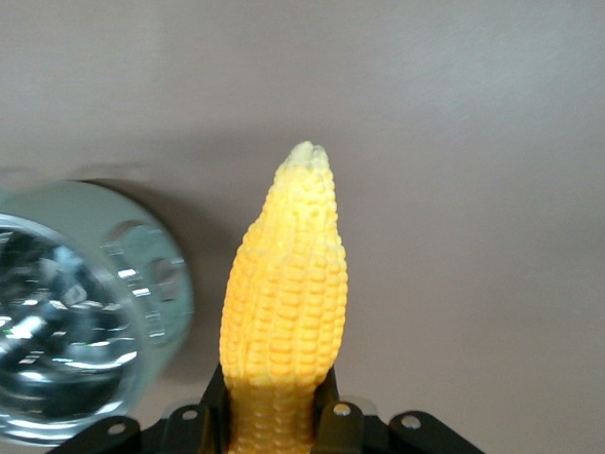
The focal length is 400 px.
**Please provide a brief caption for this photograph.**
Corn held by a black gripper

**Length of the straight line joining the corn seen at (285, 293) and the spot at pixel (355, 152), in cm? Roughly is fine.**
29 cm

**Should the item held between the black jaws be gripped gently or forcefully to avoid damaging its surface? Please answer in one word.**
Gently

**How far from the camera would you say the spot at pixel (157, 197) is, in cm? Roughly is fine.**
43 cm

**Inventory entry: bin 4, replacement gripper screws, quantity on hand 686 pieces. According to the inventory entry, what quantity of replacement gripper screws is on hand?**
The quantity on hand is 686 pieces.

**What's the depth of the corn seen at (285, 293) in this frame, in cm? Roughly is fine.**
13 cm

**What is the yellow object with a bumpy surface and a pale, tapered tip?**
An ear of corn

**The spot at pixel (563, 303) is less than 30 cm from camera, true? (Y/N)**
N

